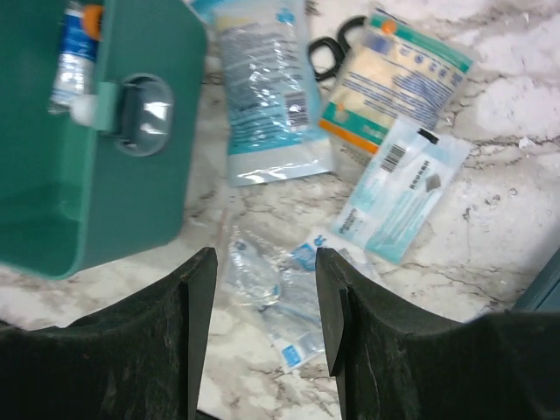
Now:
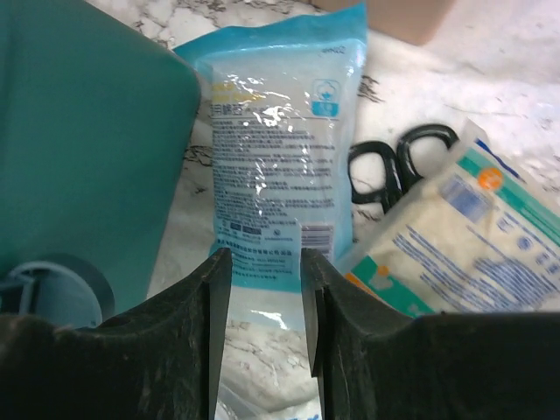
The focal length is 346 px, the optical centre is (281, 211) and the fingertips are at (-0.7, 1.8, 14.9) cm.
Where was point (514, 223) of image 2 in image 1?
[409, 49]
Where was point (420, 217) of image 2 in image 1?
[354, 63]
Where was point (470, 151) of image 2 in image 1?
[374, 15]
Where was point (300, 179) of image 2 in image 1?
[277, 63]
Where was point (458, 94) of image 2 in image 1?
out of view
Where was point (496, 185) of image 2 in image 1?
[392, 29]
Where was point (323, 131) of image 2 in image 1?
[287, 32]
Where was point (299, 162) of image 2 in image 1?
[275, 52]
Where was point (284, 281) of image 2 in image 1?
[281, 138]
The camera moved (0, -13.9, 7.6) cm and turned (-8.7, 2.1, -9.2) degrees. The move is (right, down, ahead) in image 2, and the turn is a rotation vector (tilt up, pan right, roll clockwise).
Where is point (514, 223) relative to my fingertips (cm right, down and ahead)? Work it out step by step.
Same point in image 1: (409, 49)
Lens distortion: small
Corrected for the turn = (409, 49) rotated by (8.7, -2.1, 9.2) degrees = (435, 7)
Shift in y = 7 − 223 = -216 px
Pixels from centre = 7 − 211 = -204 px
Depth = (focal length × move down − pixels from centre × move ahead) / shift = (346 × (-13.9) − (-204) × 7.6) / (-216) = (-4809.4 − (-1550.4)) / (-216) = -3259 / (-216) = 15.1 cm
Right of the camera = (x − centre x) × depth / focal length = (514 − 281) × 15.1 / 346 = 10.2 cm
Down from the camera = (y − centre y) × depth / focal length = (223 − 211) × 15.1 / 346 = 0.5 cm
Offset = (right, down, depth) − fingertips = (10.2, 0.5, 15.1) − (-0.7, 1.8, 14.9) = (10.9, -1.3, 0.2) cm
Between the fingers? no
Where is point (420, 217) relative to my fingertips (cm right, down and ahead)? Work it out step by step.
Same point in image 1: (354, 63)
Lens distortion: small
Corrected for the turn = (354, 63) rotated by (8.7, -2.1, 9.2) degrees = (375, 12)
Shift in y = 12 − 217 = -205 px
Pixels from centre = 12 − 211 = -199 px
Depth = (focal length × move down − pixels from centre × move ahead) / shift = (346 × (-13.9) − (-199) × 7.6) / (-205) = (-4809.4 − (-1512.4)) / (-205) = -3297 / (-205) = 16.1 cm
Right of the camera = (x − centre x) × depth / focal length = (420 − 281) × 16.1 / 346 = 6.5 cm
Down from the camera = (y − centre y) × depth / focal length = (217 − 211) × 16.1 / 346 = 0.3 cm
Offset = (right, down, depth) − fingertips = (6.5, 0.3, 16.1) − (-0.7, 1.8, 14.9) = (7.2, -1.5, 1.2) cm
Between the fingers? no
